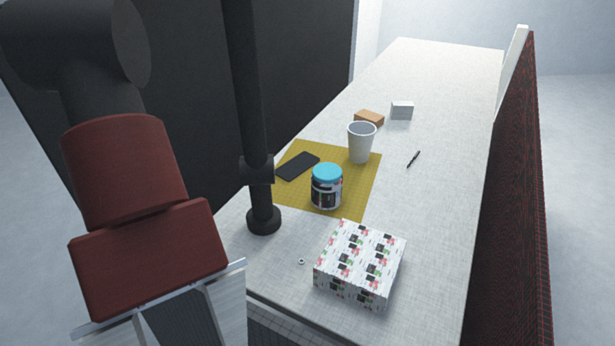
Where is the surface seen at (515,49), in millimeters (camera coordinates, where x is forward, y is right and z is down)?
(2374, 1499, -892)

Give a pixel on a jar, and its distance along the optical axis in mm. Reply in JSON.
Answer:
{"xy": [326, 186], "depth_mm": 819}

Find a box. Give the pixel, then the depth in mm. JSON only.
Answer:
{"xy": [360, 265], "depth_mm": 664}

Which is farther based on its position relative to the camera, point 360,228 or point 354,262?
point 360,228

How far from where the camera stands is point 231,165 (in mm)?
1428

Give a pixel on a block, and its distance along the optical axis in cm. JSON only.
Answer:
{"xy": [401, 110], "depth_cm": 123.3}

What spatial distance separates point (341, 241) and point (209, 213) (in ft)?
1.661

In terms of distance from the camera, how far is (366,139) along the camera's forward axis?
0.974 m

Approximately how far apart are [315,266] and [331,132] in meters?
0.626

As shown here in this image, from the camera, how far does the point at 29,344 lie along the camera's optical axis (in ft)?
4.788

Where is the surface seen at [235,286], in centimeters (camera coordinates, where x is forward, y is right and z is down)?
(24.3, -5.3, 8.4)

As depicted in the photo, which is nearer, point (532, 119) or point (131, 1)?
point (131, 1)

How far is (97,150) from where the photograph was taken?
0.214 meters

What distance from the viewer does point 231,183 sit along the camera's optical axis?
1.467 meters

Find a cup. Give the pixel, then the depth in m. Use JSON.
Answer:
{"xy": [359, 141], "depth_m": 0.979}

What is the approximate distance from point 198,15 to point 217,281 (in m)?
1.022

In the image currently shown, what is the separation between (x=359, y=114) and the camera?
3.996 feet

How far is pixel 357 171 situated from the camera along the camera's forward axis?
1.009 m

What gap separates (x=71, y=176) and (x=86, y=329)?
10.1cm

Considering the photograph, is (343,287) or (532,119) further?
(532,119)

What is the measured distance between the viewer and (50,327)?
1.517 metres
